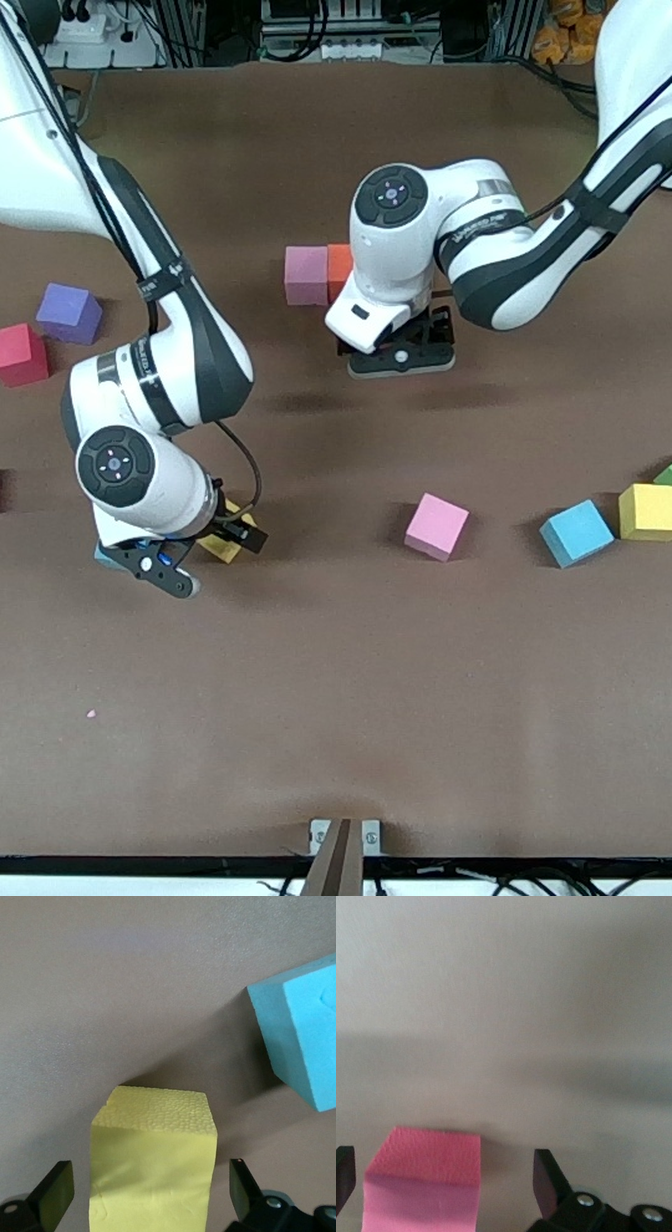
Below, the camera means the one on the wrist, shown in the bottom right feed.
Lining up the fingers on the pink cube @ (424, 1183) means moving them 1 cm left and 0 cm down.
